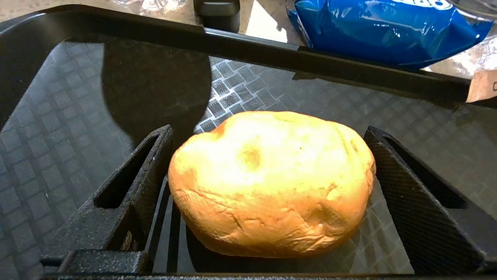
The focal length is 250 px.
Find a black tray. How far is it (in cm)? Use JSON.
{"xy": [78, 128], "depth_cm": 14.4}
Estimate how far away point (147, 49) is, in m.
0.17
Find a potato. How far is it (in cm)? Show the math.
Pixel: (271, 182)
Edge pixels: (168, 184), (373, 184)
Span in pixels = 373 - 168 = 205 px
Physical span: about 7.5 cm
Depth = focal length * physical span / span in pixels = 250 * 7.5 / 205 = 9.1 cm
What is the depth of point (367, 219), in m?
0.14
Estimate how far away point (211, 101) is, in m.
0.16
